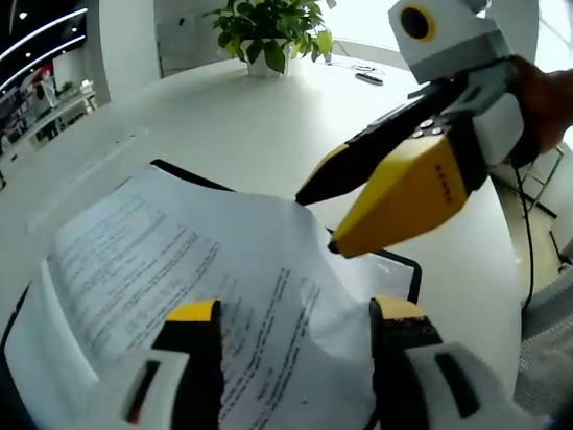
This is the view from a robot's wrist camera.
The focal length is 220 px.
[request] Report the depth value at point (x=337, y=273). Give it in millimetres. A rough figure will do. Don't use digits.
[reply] One hundred thirty-eight millimetres
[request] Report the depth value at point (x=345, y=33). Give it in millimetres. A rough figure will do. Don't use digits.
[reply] One thousand five hundred thirty-nine millimetres
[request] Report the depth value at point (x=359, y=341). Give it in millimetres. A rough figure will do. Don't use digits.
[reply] One hundred seven millimetres
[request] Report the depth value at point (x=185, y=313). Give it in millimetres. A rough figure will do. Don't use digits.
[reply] Eighty-eight millimetres
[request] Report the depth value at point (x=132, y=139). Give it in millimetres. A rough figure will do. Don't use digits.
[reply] Three hundred eight millimetres
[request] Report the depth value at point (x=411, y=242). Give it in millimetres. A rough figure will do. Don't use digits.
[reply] One hundred sixty-seven millimetres
